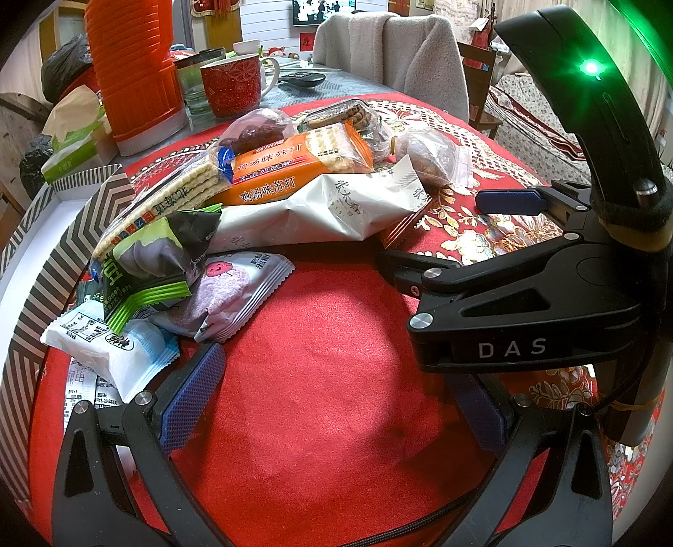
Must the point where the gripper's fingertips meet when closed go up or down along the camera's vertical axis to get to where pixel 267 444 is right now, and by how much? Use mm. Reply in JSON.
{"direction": "down", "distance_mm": 36}

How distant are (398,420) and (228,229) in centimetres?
11.7

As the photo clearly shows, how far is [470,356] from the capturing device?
66mm

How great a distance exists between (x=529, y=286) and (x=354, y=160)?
11.2 centimetres

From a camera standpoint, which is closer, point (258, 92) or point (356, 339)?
point (356, 339)

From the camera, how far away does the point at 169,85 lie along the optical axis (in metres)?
0.235

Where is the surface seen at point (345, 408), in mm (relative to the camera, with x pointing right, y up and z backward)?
(5, -57, -101)

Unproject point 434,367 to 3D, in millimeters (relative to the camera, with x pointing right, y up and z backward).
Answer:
(33, -30, -76)

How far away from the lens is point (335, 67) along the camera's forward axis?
0.565 meters

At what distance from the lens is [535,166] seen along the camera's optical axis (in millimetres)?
1578

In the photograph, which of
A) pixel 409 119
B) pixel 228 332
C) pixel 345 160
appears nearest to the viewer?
pixel 228 332

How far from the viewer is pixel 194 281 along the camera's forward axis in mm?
101

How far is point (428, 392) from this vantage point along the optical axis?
10.4cm

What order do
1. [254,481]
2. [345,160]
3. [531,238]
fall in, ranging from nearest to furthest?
[254,481] → [345,160] → [531,238]

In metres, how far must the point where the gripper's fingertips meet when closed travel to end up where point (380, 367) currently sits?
0.029

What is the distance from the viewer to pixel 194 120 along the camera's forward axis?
0.310 metres

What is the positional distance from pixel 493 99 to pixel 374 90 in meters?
2.465

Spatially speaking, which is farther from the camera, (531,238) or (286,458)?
(531,238)

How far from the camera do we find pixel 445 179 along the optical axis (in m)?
0.157

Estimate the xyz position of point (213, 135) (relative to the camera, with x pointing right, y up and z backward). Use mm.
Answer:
(-146, 171, -259)

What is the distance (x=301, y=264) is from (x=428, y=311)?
8.4cm

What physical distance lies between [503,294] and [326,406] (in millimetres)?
82

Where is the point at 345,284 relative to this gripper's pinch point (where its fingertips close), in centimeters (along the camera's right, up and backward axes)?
(0.6, 3.0, -0.8)

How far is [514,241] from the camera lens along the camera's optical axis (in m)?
0.161

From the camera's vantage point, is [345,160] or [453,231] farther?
[453,231]

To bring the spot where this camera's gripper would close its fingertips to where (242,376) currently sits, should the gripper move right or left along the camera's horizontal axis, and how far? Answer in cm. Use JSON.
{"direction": "left", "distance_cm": 4.1}

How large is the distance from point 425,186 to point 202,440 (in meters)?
0.223
